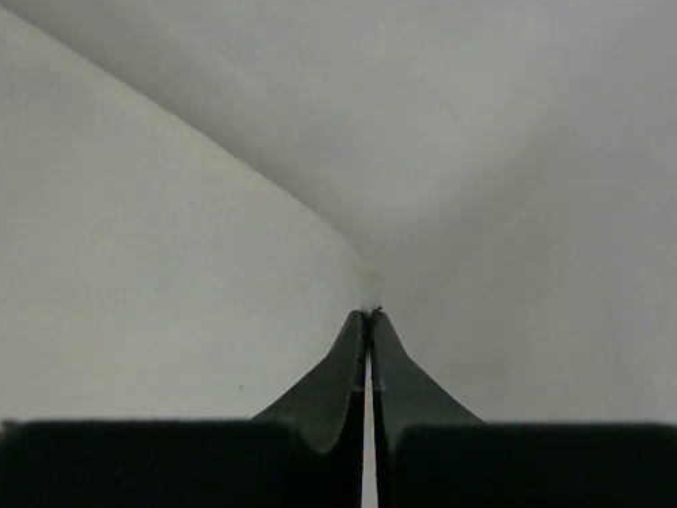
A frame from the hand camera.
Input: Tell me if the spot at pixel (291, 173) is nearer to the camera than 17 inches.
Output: Yes.
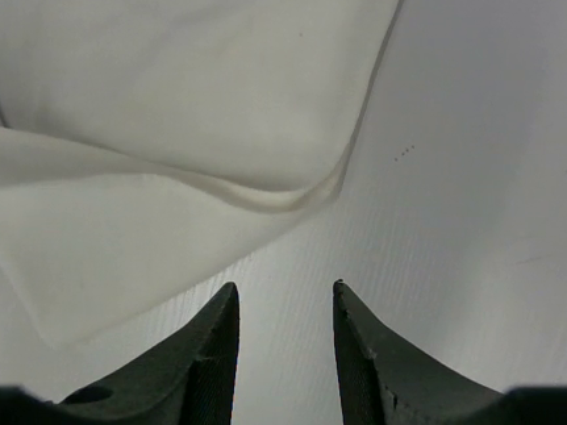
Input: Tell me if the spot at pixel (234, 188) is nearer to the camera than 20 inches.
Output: Yes.
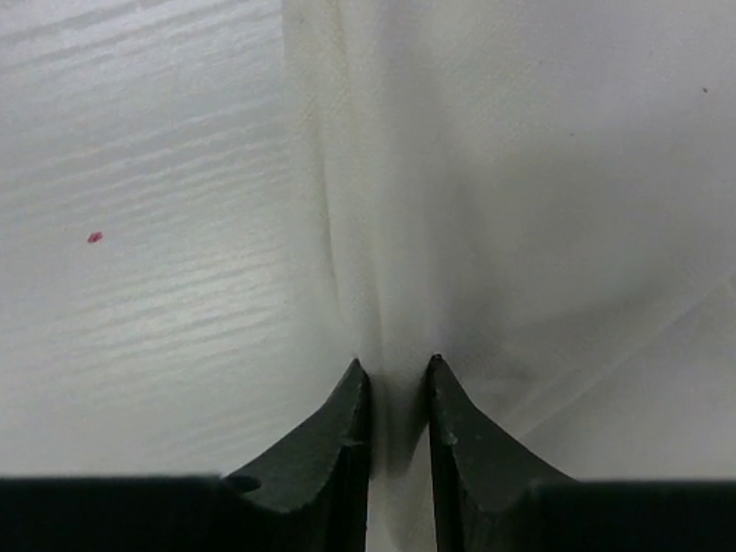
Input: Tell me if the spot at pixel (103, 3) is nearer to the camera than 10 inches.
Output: Yes.
